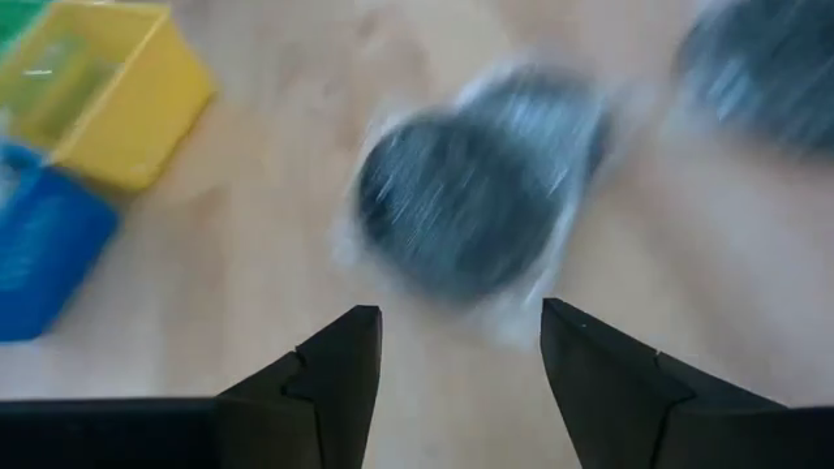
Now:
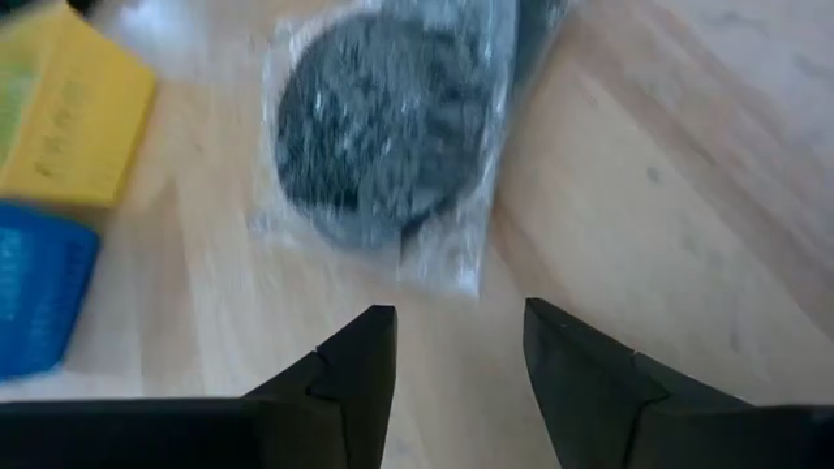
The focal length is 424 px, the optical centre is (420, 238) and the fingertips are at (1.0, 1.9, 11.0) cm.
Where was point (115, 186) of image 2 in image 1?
[150, 176]
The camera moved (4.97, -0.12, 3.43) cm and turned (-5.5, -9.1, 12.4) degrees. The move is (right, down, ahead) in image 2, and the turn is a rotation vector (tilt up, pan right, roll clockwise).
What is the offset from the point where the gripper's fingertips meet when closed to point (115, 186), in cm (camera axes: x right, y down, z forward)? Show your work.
Match in image 1: (150, 176)
Lens distortion: small
With the camera's turn undone = (150, 176) rotated by (5.5, 9.1, -12.4) degrees = (223, 190)
Disparity in x = 223 - 115 = 108 px
Pixels from centre = 223 - 420 = -197 px
Depth = (focal length * move right - pixels from centre * move ahead) / disparity = (424 * 4.97 - (-197) * 3.43) / 108 = (2107.28 - (-675.71)) / 108 = 2782.99 / 108 = 25.8 cm
Right of the camera ~ -18.8 cm
Down from the camera ~ -3.2 cm
Offset = (right, down, depth) - fingertips = (-18.8, -3.2, 25.8) - (1.0, 1.9, 11.0) = (-19.8, -5.1, 14.8) cm
If I closed now, would that point be between the fingertips? no
